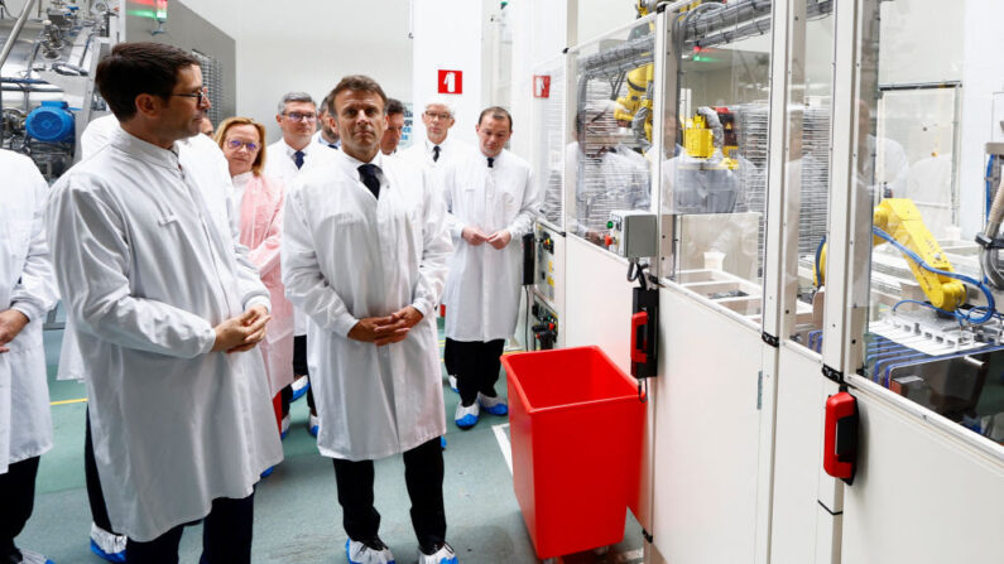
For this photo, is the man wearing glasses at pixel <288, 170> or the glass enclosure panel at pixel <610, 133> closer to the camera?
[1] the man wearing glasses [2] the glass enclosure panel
2
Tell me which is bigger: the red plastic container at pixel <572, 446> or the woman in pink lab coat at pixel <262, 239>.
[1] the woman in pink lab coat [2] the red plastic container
1
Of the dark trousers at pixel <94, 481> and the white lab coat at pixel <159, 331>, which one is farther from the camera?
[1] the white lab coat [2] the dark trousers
2
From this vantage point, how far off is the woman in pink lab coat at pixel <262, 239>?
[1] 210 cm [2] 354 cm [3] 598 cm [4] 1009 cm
2
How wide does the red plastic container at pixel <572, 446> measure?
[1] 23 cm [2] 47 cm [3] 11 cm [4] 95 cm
2
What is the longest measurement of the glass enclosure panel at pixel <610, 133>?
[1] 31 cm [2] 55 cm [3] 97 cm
3
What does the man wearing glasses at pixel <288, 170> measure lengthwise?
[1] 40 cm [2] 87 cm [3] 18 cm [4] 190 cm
4
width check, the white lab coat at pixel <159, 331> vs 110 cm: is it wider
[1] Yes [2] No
2
